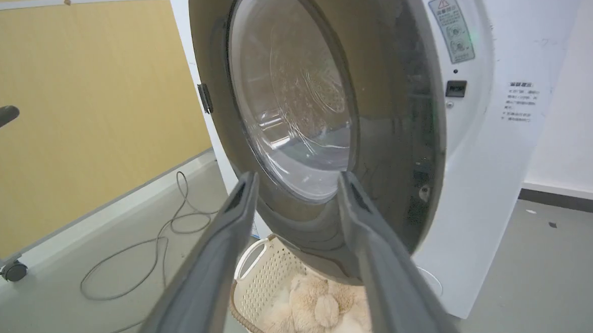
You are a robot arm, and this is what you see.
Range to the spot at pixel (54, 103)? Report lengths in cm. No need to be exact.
74 centimeters
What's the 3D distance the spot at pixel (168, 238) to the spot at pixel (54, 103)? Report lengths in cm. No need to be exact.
56 centimeters
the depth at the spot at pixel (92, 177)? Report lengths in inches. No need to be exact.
35 inches
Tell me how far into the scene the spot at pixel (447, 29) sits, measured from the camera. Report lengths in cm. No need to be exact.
29 centimeters
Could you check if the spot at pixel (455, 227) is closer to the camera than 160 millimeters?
No
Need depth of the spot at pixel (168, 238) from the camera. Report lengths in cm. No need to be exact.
84 centimeters
